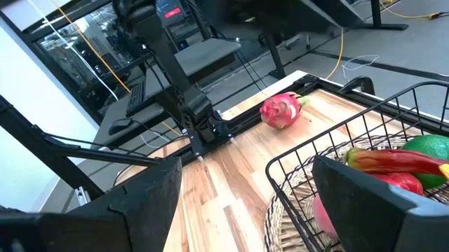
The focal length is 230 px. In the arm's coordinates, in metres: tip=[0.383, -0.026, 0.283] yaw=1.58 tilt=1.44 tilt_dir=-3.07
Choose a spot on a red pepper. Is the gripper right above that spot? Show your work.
Red pepper: at (393, 162)
Going straight down, the gripper lands: below the image
Offset right in the image ≈ 0.141 m
Offset up in the image ≈ 0.158 m
Image right, in the arm's axes = (cos(yaw), sin(yaw)) = (cos(1.58), sin(1.58)) = (-0.009, 1.000)
Image up, in the arm's axes = (-sin(yaw), cos(yaw)) = (-1.000, -0.009)
Move = offset right × image right + offset up × image up = 0.141 × (-0.009, 1.000) + 0.158 × (-1.000, -0.009) = (-0.159, 0.140) m
New position = tip + move = (0.383, -0.026) + (-0.159, 0.140) = (0.224, 0.114) m
Length of the move = √((-0.159)² + 0.140²) = 0.212 m
Lined up (within 0.02 m)? 0.212 ≥ 0.02, so no
